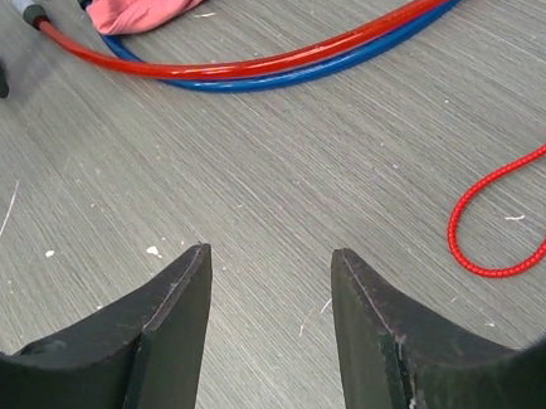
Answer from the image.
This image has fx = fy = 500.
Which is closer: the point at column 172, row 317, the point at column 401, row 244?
point at column 172, row 317
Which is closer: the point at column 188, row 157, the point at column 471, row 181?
point at column 471, row 181
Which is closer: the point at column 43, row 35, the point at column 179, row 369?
point at column 179, row 369
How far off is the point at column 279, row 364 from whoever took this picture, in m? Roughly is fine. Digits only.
0.34
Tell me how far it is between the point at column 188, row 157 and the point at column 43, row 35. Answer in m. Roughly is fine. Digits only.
0.27
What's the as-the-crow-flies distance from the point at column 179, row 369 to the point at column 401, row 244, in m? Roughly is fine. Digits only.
0.26
